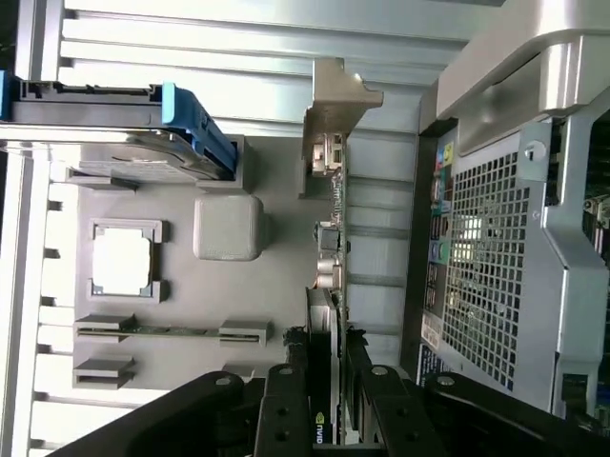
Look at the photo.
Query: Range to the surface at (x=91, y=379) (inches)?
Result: Approximately 11.3 inches.
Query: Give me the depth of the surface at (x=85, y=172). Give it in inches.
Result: Approximately 10.0 inches.
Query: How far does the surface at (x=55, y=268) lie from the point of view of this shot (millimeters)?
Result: Approximately 308 millimeters.
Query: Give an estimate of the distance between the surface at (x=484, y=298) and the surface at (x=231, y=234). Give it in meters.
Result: Approximately 0.135 meters.
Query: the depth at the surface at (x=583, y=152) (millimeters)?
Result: Approximately 153 millimeters.
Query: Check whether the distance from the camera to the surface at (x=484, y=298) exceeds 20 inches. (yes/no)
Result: No.
